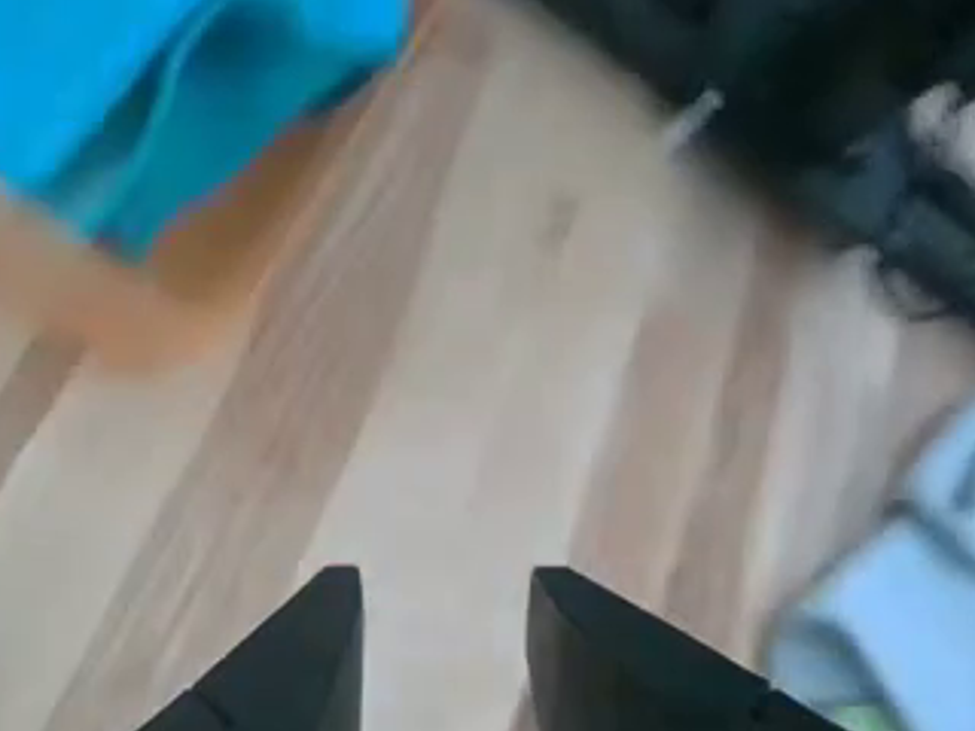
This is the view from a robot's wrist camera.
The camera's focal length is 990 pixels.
In a straight line, how far is the teal blue microfiber towel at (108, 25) from the fingertips?
Answer: 0.233 m.
